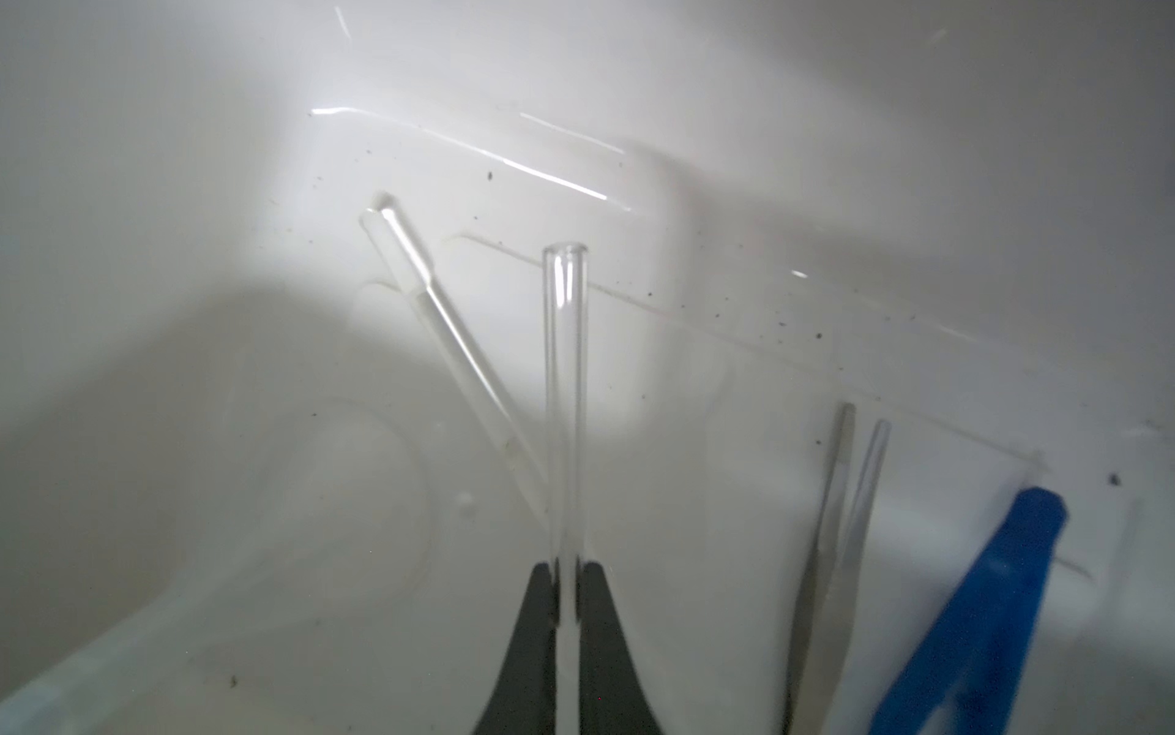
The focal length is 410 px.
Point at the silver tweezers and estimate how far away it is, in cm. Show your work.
Location: (826, 603)
Opposite edges: (806, 566), (859, 576)
Size in the image = √((859 - 806)² + (576 - 566)²) = 54 px
True size ≈ 1.4 cm
Depth = focal length × true size / size in the image = 410 × 1.4 / 54 = 10.6 cm
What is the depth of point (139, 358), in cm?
13.3
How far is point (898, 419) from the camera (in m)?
0.107
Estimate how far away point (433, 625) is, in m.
0.130
